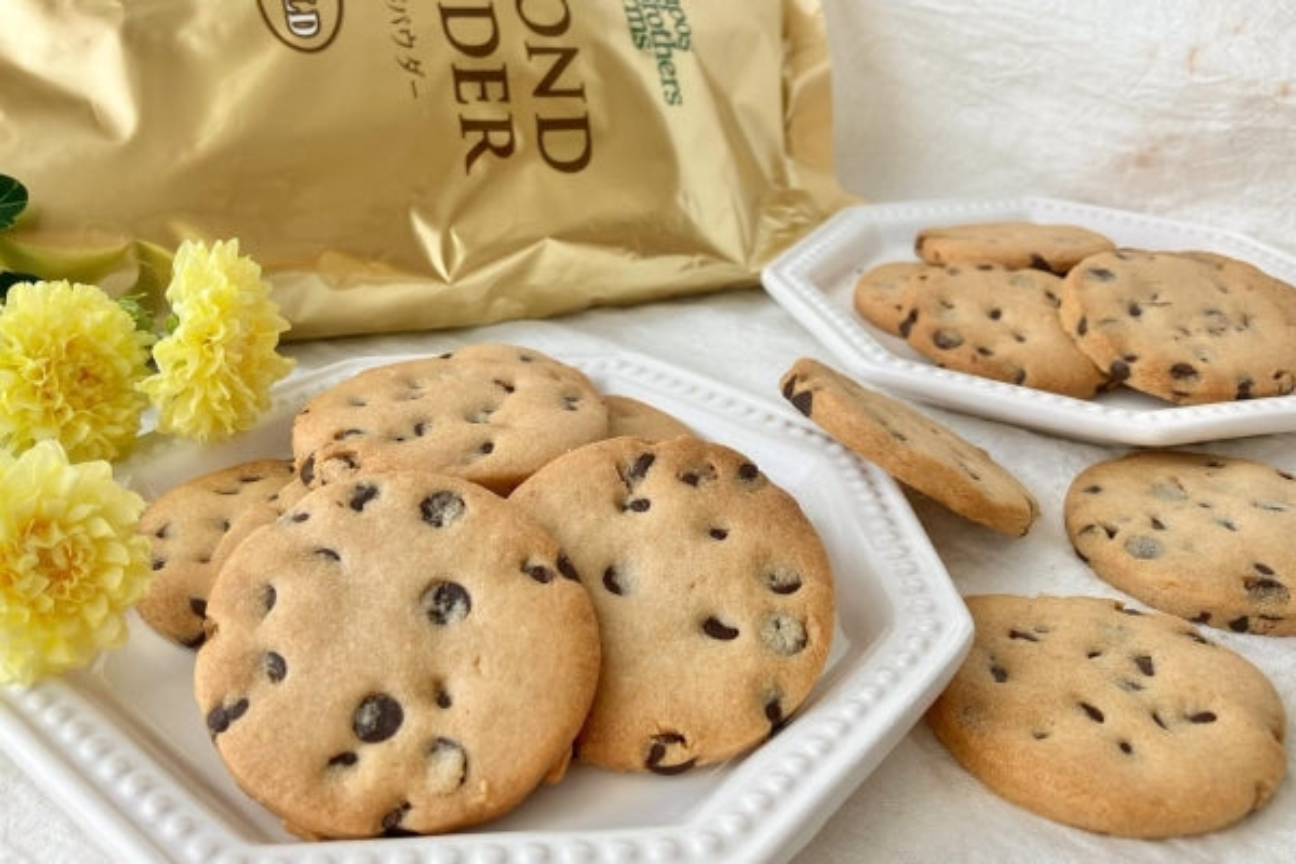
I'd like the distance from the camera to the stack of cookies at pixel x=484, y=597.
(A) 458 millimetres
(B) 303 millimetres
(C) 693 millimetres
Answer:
B
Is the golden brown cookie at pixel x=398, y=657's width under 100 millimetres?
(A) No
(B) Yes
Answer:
B
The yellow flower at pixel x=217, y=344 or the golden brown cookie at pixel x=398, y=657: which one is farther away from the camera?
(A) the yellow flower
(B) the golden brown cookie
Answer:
A
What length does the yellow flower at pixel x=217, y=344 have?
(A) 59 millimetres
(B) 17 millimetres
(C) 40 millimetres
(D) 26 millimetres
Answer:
C
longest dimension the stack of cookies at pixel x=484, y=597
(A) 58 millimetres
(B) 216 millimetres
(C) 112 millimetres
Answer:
C
